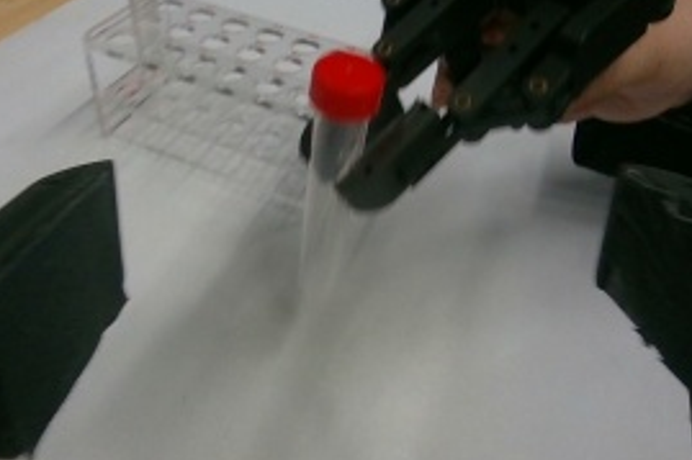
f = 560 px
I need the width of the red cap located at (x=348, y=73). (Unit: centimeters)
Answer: 2.0 centimeters.
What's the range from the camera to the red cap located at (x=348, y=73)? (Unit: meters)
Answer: 0.159 meters.
